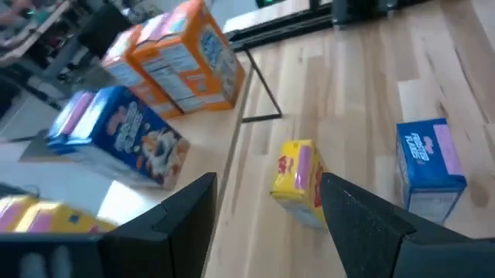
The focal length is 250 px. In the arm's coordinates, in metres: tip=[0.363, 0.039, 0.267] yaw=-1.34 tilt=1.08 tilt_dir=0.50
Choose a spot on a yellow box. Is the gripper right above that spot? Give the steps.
Yellow box: pixel (295, 191)
Where the gripper would land: below the picture
Gap right in the picture ≈ -0.030 m
Gap up in the picture ≈ 0.071 m
Picture right, in the arm's axes = (cos(yaw), sin(yaw)) = (cos(-1.34), sin(-1.34)) = (0.229, -0.973)
Picture up, in the arm's axes = (-sin(yaw), cos(yaw)) = (0.973, 0.229)
Move = gap right × picture right + gap up × picture up = -0.030 × (0.229, -0.973) + 0.071 × (0.973, 0.229) = (0.062, 0.045) m
Goal = tip + move = (0.363, 0.039) + (0.062, 0.045) = (0.425, 0.084) m
Length of the move = √(0.062² + 0.045²) = 0.077 m
Lined up (within 0.02 m)? 0.077 ≥ 0.02, so no
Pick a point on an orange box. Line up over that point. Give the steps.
Orange box: pixel (191, 45)
Where the gripper would land: below the picture
Gap right in the picture ≈ -0.089 m
Gap up in the picture ≈ 0.198 m
Picture right, in the arm's axes = (cos(yaw), sin(yaw)) = (cos(-1.34), sin(-1.34)) = (0.229, -0.973)
Picture up, in the arm's axes = (-sin(yaw), cos(yaw)) = (0.973, 0.229)
Move = gap right × picture right + gap up × picture up = -0.089 × (0.229, -0.973) + 0.198 × (0.973, 0.229) = (0.172, 0.132) m
Goal = tip + move = (0.363, 0.039) + (0.172, 0.132) = (0.535, 0.171) m
Length of the move = √(0.172² + 0.132²) = 0.217 m
Lined up to begin with (within 0.02 m)? 0.217 ≥ 0.02, so no
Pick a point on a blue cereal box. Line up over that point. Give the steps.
Blue cereal box: pixel (121, 140)
Where the gripper would land: below the picture
Gap right in the picture ≈ -0.171 m
Gap up in the picture ≈ 0.105 m
Picture right, in the arm's axes = (cos(yaw), sin(yaw)) = (cos(-1.34), sin(-1.34)) = (0.229, -0.973)
Picture up, in the arm's axes = (-sin(yaw), cos(yaw)) = (0.973, 0.229)
Move = gap right × picture right + gap up × picture up = -0.171 × (0.229, -0.973) + 0.105 × (0.973, 0.229) = (0.063, 0.190) m
Goal = tip + move = (0.363, 0.039) + (0.063, 0.190) = (0.426, 0.229) m
Length of the move = √(0.063² + 0.190²) = 0.200 m
Lined up to begin with (within 0.02 m)? 0.200 ≥ 0.02, so no
